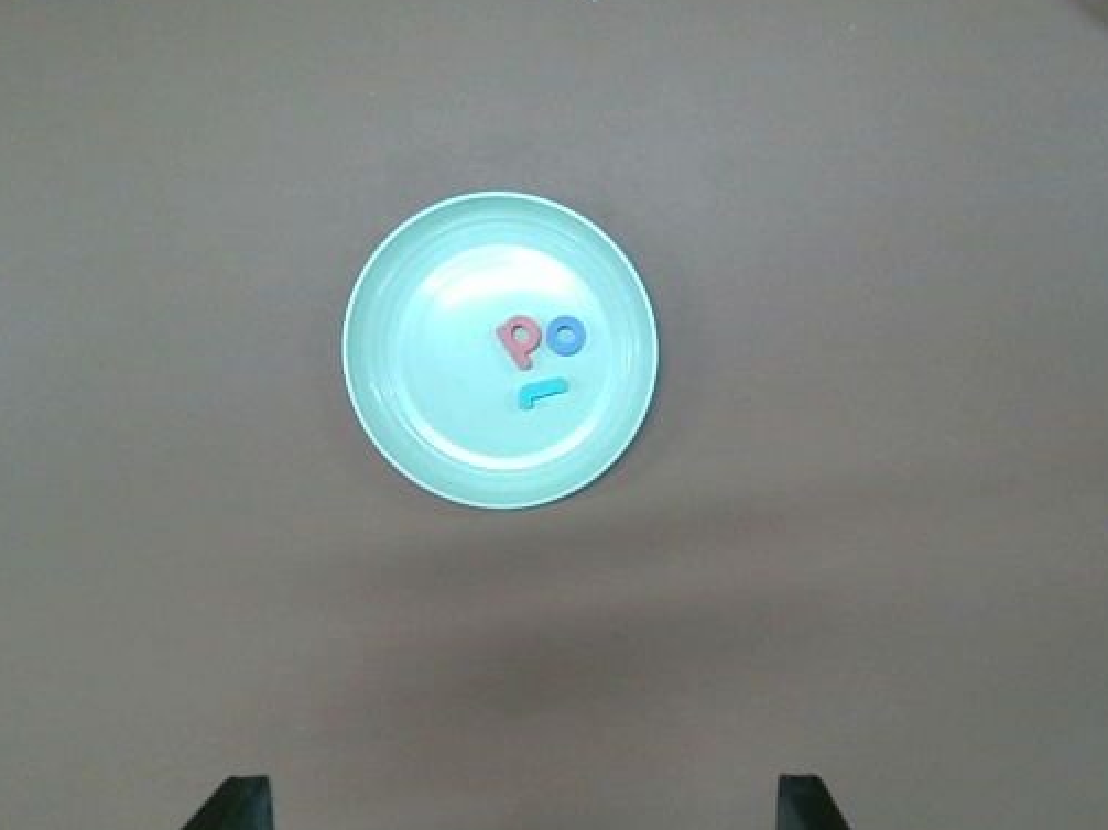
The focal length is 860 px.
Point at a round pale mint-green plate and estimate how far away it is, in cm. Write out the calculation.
Position in the image: (494, 434)
Edges: (389, 239), (611, 461)
Apparent size = sqrt((611 - 389)^2 + (461 - 239)^2) = 314 px
Actual size: about 19.7 cm
Depth = focal length * actual size / apparent size = 860 * 19.7 / 314 = 54.0 cm
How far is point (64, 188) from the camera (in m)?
0.543
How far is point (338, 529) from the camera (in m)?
0.579
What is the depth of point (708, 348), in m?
0.561
